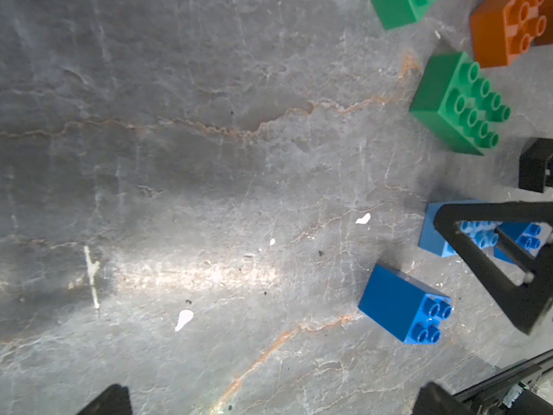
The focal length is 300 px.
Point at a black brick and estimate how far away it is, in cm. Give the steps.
Pixel: (542, 165)
Opposite edges: (543, 192), (546, 138)
Size in pixels = sqrt((546 - 543)^2 + (192 - 138)^2) = 54 px
Physical size ≈ 4.3 cm
Distance = focal length * physical size / size in pixels = 300 * 4.3 / 54 = 23.9 cm
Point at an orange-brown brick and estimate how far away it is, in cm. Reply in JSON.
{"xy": [508, 21], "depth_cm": 16.7}
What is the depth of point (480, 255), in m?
0.180
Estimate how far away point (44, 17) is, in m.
0.089
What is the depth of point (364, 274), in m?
0.200
